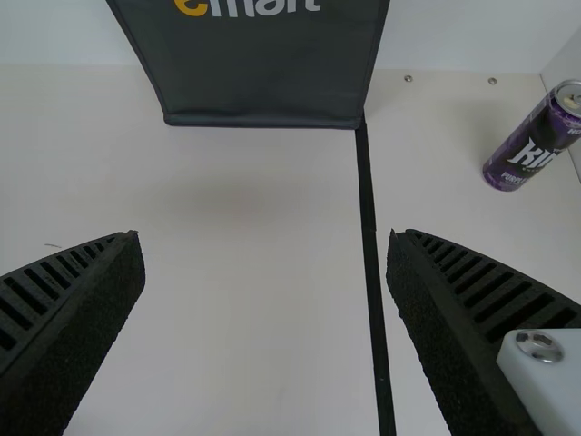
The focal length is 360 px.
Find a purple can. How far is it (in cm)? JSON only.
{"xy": [536, 141], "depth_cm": 41.1}
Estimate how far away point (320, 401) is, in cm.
38.5
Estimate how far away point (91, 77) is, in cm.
57.6
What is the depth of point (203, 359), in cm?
40.0
